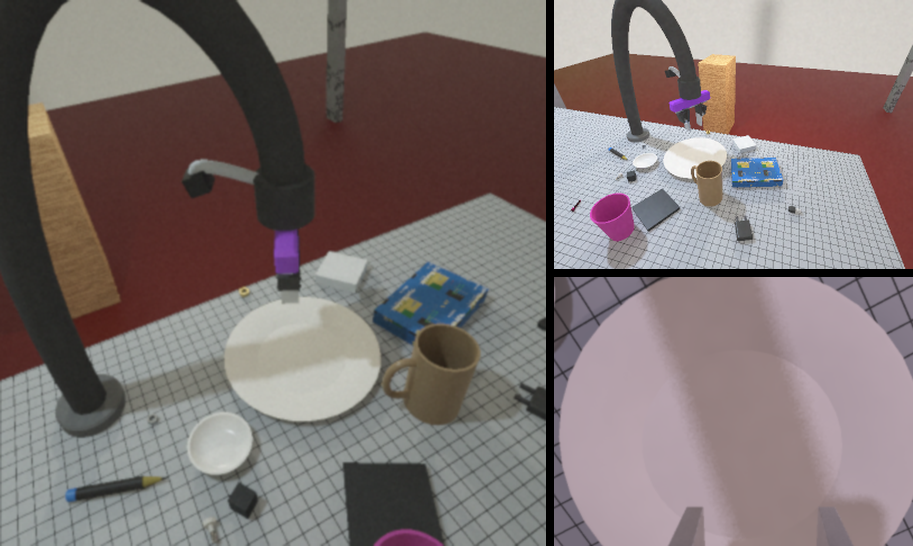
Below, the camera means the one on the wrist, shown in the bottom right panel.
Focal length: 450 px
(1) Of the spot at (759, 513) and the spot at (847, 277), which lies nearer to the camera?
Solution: The spot at (847, 277)
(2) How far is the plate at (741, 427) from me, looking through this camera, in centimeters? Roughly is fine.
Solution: Around 29 cm
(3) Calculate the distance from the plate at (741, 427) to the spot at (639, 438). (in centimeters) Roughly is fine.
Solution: Around 7 cm
